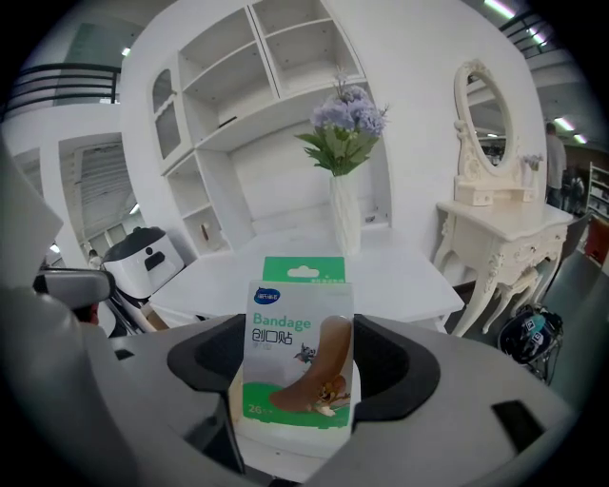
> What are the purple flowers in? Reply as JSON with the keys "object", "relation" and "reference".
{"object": "purple flowers", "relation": "in", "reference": "white vase"}
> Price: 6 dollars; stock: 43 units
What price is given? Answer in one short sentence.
The price given is 6 dollars.
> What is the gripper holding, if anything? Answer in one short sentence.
The gripper is holding a green and white box of bandages.
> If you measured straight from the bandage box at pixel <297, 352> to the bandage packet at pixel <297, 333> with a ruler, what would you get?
0.013 meters
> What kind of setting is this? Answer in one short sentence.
It is an indoor space with white furniture, including a desk with shelves and a dressing table.
